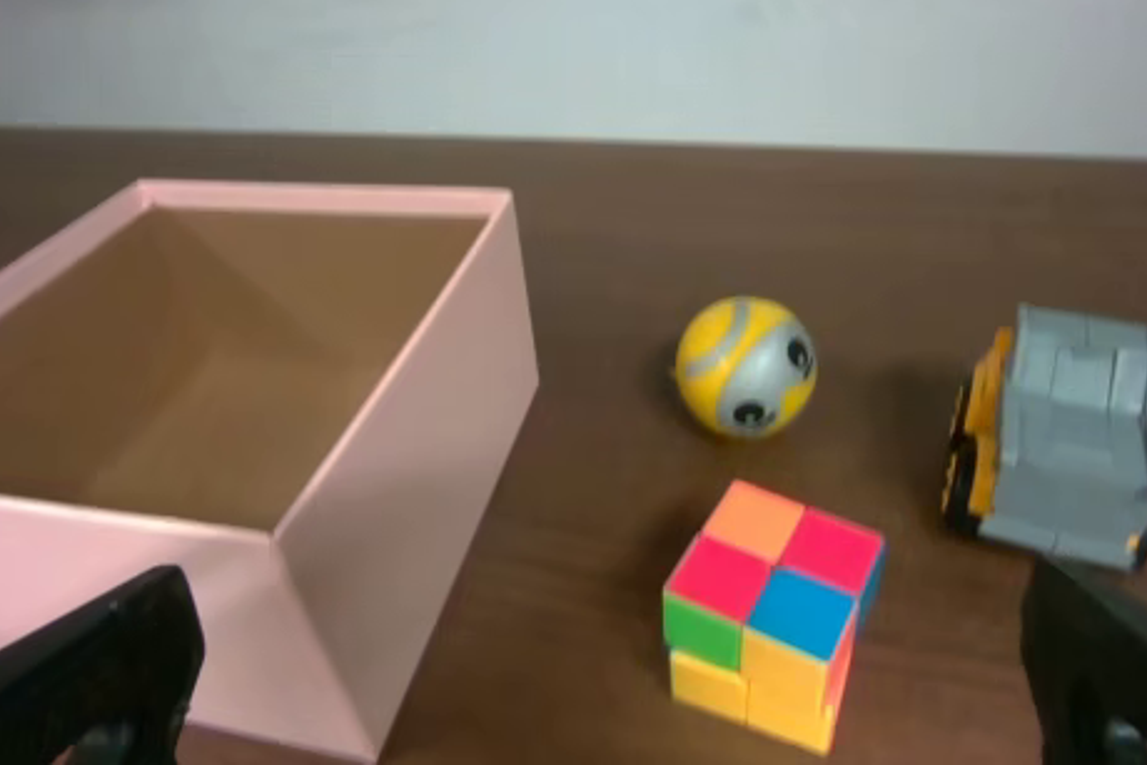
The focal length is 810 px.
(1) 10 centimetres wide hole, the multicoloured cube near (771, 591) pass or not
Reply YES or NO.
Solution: YES
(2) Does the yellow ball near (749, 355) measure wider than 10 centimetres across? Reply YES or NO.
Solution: NO
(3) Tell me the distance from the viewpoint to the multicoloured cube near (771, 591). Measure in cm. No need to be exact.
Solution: 23 centimetres or so.
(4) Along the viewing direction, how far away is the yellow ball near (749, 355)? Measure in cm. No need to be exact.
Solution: 32 centimetres or so.
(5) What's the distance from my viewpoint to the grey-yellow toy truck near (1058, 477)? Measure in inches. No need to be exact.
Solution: Maybe 10 inches.
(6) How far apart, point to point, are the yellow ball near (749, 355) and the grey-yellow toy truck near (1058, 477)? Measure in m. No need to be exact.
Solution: approx 0.11 metres
